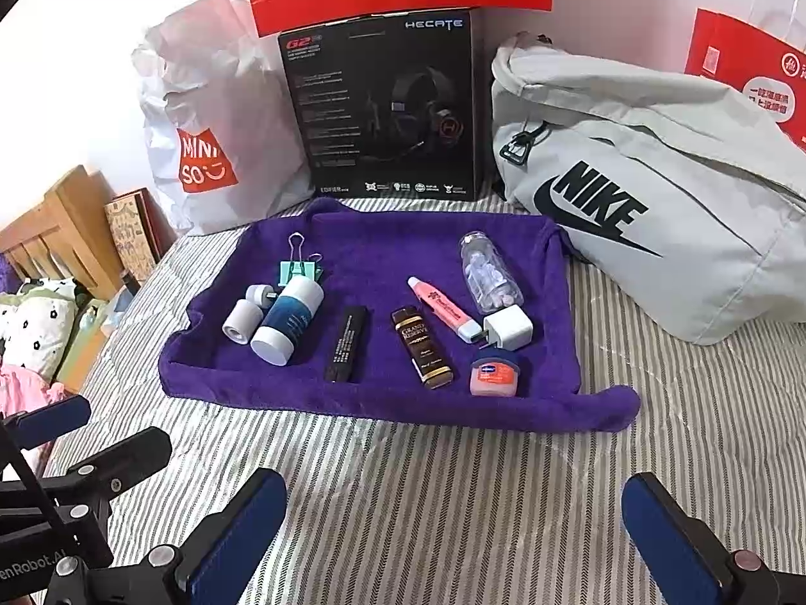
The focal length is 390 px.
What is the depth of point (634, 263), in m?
0.301
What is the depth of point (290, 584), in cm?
21.0
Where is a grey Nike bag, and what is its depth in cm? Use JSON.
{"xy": [676, 185], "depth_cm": 24.7}
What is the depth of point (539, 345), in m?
0.309
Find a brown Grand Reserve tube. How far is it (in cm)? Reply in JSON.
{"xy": [409, 324], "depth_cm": 31.5}
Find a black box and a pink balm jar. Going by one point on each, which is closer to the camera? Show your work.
Black box: pixel (384, 90), depth ≈ 33.7 cm
Pink balm jar: pixel (495, 370), depth ≈ 27.5 cm
Depths: 27.5 < 33.7
Answer: pink balm jar
